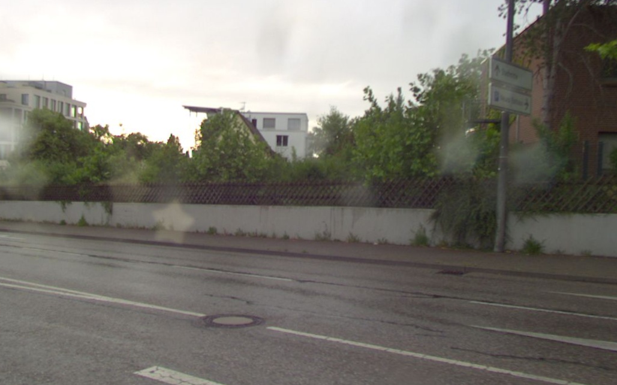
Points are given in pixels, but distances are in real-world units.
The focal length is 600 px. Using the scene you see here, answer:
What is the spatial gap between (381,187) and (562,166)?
418 centimetres

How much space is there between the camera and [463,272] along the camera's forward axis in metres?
11.9

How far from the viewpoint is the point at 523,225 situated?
13.8m

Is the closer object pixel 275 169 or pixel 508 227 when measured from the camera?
pixel 508 227

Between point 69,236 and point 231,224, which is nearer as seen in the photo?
point 231,224

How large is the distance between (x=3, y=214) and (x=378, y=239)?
20.0 m

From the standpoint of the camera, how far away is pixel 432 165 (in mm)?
15482

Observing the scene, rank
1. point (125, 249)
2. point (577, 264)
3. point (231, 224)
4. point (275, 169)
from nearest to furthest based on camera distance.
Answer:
1. point (577, 264)
2. point (125, 249)
3. point (231, 224)
4. point (275, 169)

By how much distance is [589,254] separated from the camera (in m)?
13.1

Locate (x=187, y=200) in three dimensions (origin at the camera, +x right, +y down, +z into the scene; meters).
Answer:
(-4.09, 0.26, 19.86)

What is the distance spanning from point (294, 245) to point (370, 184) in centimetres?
287

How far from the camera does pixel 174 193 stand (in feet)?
66.4

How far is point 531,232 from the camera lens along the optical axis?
13.7m

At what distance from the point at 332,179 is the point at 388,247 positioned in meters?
3.77

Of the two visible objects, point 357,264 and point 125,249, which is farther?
point 125,249

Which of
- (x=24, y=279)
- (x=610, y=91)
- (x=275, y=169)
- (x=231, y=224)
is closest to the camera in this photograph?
(x=24, y=279)

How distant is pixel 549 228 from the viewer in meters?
13.5

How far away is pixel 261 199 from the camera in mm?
17949

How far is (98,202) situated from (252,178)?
6.75 metres

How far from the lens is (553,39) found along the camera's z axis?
932 inches

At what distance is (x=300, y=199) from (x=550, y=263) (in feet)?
23.3

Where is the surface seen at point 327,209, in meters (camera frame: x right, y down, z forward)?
(0.48, 0.46, 16.78)

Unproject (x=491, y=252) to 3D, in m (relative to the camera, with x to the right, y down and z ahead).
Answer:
(4.03, 1.31, 14.06)
